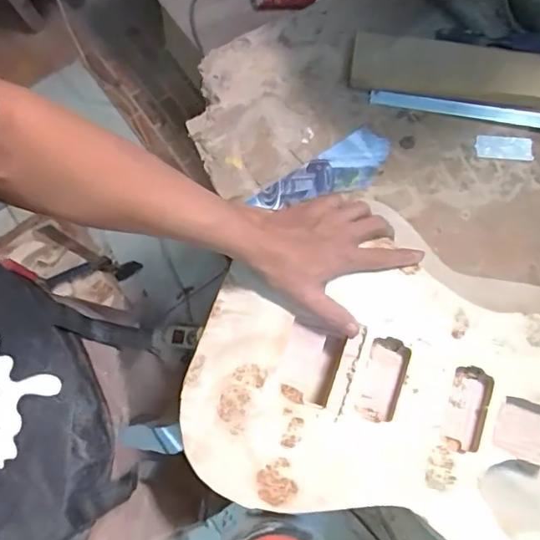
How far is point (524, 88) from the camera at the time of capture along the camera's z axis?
2.067 feet

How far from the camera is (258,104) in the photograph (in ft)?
2.200

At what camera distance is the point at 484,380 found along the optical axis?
50.1cm

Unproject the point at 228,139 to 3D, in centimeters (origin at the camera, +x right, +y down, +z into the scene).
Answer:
(-5.3, -17.0, 65.2)

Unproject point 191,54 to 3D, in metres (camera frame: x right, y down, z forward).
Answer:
(-0.216, -0.595, 1.394)

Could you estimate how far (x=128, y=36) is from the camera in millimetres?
1464

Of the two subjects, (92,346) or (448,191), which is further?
(448,191)

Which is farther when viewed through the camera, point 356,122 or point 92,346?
point 356,122

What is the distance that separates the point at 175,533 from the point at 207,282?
0.717 m

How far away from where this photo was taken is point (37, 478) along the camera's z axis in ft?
1.101

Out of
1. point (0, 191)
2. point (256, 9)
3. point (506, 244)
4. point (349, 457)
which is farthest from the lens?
point (256, 9)

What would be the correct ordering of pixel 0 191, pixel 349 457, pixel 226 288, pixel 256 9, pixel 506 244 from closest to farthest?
pixel 0 191 → pixel 349 457 → pixel 226 288 → pixel 506 244 → pixel 256 9

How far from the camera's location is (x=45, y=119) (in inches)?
13.96

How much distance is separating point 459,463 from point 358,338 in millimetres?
152

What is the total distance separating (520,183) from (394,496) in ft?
1.372

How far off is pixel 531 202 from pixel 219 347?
17.09 inches

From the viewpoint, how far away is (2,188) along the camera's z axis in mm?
362

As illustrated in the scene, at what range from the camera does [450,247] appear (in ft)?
2.009

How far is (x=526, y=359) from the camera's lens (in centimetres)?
49.0

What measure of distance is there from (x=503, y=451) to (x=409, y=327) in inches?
5.92

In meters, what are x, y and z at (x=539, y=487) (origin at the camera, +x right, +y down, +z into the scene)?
(0.280, 0.226, 0.502)

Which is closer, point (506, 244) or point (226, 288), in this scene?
point (226, 288)

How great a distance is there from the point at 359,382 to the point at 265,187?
0.911 ft
